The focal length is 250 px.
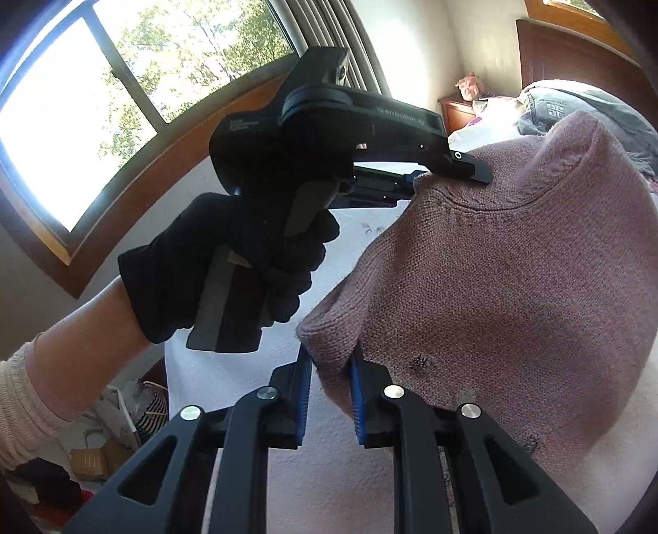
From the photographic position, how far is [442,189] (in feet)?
0.464

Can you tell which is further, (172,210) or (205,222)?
(172,210)

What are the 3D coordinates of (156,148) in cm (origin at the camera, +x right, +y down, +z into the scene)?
(-69.1, -52.8, 73.4)

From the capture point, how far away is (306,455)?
180mm

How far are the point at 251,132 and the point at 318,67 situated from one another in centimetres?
6.9

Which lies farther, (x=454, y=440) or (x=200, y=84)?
(x=200, y=84)

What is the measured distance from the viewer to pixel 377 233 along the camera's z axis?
0.365 m

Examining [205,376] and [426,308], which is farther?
[205,376]

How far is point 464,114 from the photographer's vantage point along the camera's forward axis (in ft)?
3.843

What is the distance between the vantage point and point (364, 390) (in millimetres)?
80

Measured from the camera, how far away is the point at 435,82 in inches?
44.57

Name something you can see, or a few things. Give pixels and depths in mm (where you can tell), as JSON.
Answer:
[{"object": "floor", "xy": [95, 439]}, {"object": "sweater", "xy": [514, 267], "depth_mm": 116}]

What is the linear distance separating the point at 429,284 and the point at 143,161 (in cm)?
110.8

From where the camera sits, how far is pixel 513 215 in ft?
0.403

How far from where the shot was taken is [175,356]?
349 millimetres

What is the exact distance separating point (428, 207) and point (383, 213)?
0.255 meters

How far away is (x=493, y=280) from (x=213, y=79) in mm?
1158

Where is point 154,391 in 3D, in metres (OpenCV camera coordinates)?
(-0.994, 0.633, 1.086)
